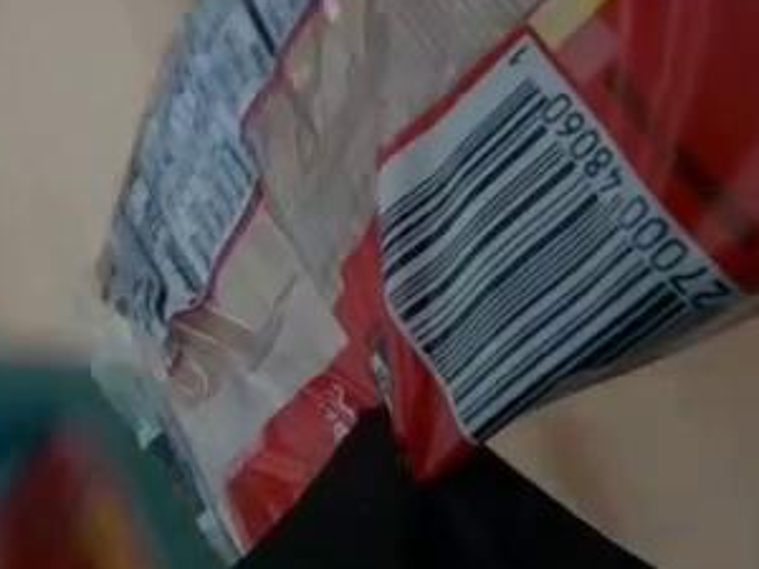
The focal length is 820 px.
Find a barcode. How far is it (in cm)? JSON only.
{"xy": [550, 276], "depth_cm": 8.8}
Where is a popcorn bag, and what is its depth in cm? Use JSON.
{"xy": [734, 77], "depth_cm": 8.0}
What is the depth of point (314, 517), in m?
0.074
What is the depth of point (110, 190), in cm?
35.7
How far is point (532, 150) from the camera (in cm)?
9.1
